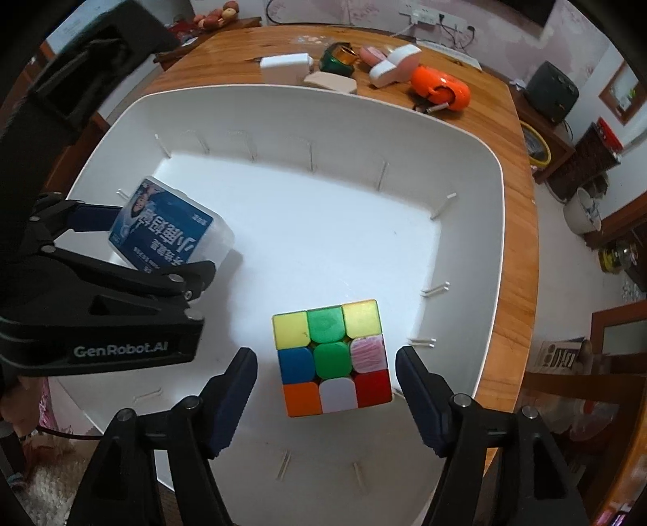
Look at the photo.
- Do you have the bin in sight? (yes/no)
= yes
- Tell me the distance between the camera and the spot at pixel 166,198. Report lengths in m. Roughly is fine. Just the number.
= 0.13
- Which one's nearer, the spot at pixel 173,415 or the spot at pixel 318,416?
= spot at pixel 173,415
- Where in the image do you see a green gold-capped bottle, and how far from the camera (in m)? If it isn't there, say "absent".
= absent
